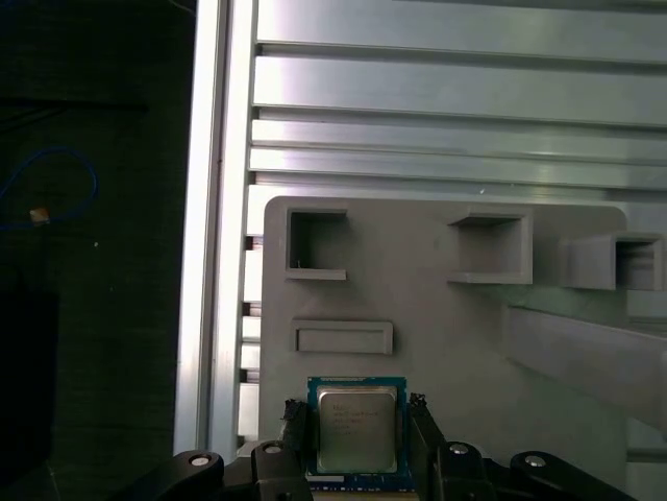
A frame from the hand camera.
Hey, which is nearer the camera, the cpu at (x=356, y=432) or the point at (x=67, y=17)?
The cpu at (x=356, y=432)
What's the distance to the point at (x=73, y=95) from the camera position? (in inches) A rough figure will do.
44 in
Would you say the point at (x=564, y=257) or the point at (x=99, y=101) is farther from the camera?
The point at (x=99, y=101)
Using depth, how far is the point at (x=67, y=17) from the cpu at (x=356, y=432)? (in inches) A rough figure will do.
56 in
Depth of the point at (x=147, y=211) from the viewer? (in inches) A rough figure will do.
44 in
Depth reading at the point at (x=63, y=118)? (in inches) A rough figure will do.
44 in
